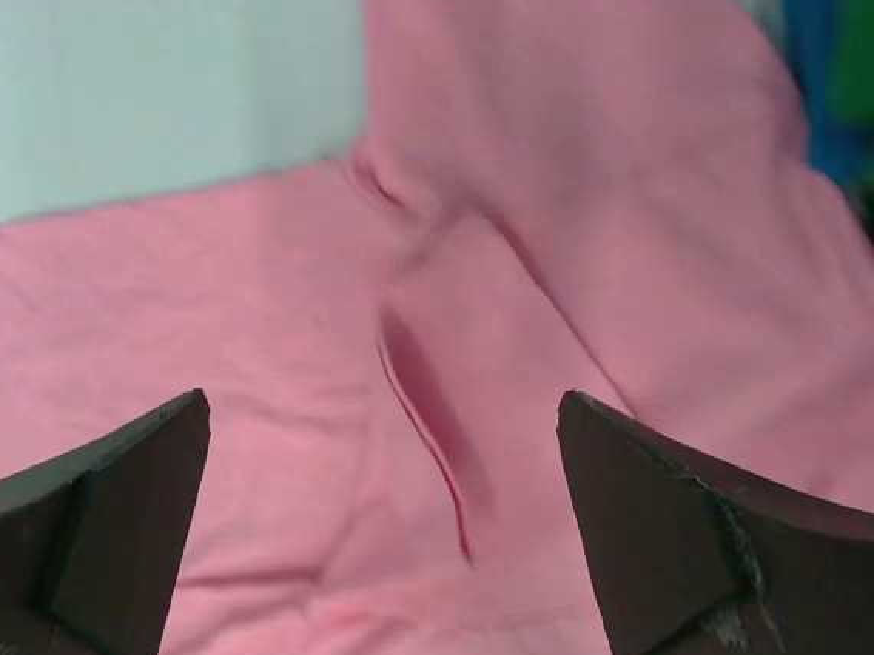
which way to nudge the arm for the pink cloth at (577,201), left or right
right
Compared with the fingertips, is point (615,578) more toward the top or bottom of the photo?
bottom
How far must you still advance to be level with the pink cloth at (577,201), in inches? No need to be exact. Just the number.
5
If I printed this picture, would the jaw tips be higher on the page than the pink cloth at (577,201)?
no
